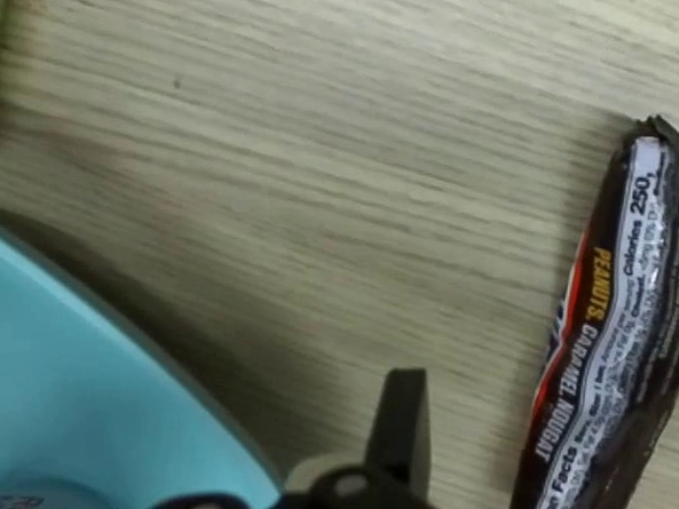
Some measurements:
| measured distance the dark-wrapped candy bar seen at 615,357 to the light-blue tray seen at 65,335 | 14.4 centimetres |
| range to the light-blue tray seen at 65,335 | 23.8 centimetres |
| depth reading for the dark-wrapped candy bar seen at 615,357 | 19.3 centimetres |
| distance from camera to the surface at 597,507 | 20.6 centimetres |
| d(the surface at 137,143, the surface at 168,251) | 2.8 centimetres |
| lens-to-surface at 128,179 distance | 22.9 centimetres |
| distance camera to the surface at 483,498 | 23.2 centimetres |
